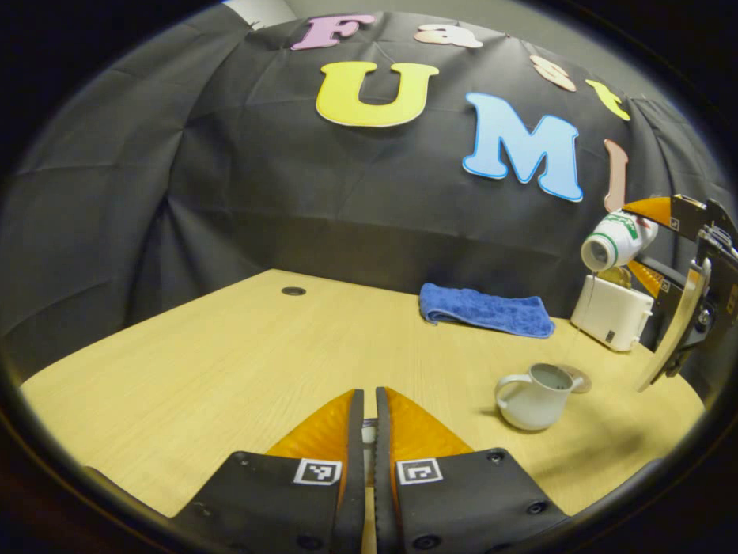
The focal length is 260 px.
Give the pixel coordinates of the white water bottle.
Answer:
[616, 239]

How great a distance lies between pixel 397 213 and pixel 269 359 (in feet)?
1.630

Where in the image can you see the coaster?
(575, 379)

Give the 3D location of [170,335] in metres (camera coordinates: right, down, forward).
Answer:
(-0.298, 0.100, 0.280)

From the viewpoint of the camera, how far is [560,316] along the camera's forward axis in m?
0.600

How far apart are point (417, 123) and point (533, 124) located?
37.5 centimetres

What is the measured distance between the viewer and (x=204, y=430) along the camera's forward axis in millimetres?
150

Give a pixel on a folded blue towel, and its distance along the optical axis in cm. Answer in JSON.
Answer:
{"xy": [487, 310], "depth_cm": 53.7}

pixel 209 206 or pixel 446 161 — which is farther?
pixel 209 206

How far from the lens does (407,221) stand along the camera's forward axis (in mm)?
627

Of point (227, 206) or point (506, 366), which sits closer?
point (506, 366)

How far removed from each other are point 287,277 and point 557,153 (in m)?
0.920

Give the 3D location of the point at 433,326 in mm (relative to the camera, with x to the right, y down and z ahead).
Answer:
(132, 114, 487)

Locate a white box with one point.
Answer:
(610, 311)

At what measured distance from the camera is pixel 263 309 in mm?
448

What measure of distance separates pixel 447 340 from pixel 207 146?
89.9 cm

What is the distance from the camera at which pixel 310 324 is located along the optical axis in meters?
0.419

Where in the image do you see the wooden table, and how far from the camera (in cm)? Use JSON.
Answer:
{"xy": [238, 356], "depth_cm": 28.2}

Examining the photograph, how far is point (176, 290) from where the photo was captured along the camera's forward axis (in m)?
0.670

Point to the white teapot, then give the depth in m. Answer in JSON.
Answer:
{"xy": [532, 397], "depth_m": 0.196}

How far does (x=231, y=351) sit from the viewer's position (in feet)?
0.943

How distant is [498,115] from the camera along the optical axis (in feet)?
1.692

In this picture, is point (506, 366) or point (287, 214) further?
point (287, 214)
